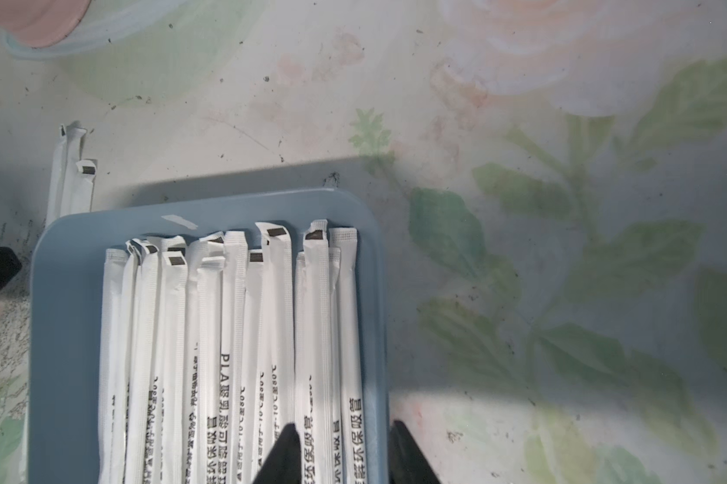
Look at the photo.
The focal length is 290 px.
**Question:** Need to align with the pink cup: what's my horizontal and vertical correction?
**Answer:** 20.8 centimetres left, 14.0 centimetres up.

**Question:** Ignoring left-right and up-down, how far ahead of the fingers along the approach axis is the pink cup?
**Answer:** Roughly 18.8 centimetres.

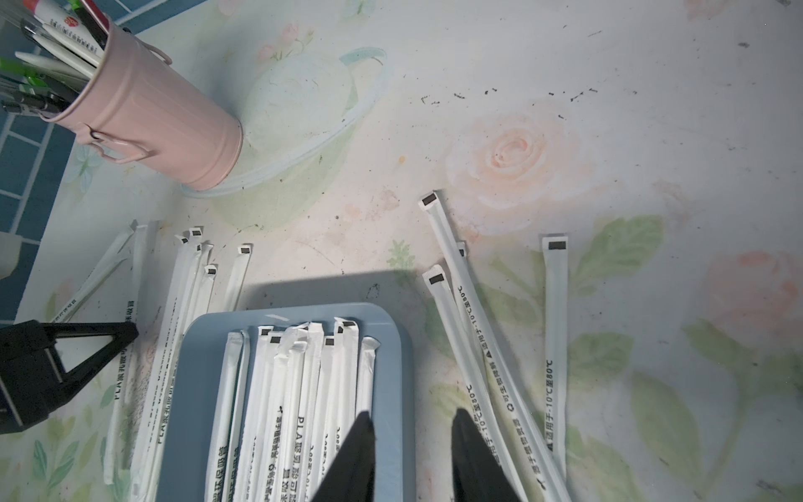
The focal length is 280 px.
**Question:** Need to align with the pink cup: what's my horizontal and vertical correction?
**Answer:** 22.9 centimetres left, 8.6 centimetres up.

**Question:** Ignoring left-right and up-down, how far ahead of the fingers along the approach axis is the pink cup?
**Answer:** Roughly 20.4 centimetres.

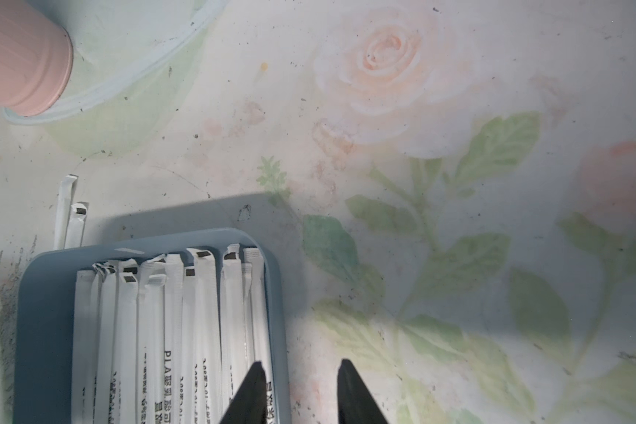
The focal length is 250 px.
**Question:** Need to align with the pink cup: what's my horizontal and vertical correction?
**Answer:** 23.6 centimetres left, 11.7 centimetres up.

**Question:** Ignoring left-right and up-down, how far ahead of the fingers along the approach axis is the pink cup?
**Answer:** Roughly 17.5 centimetres.

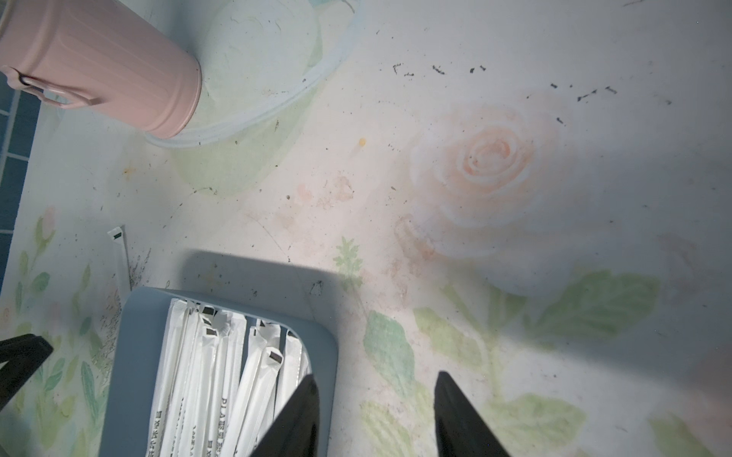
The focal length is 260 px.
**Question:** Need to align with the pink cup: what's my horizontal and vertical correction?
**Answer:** 21.8 centimetres left, 11.9 centimetres up.

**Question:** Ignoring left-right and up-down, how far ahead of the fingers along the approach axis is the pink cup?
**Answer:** Roughly 16.8 centimetres.

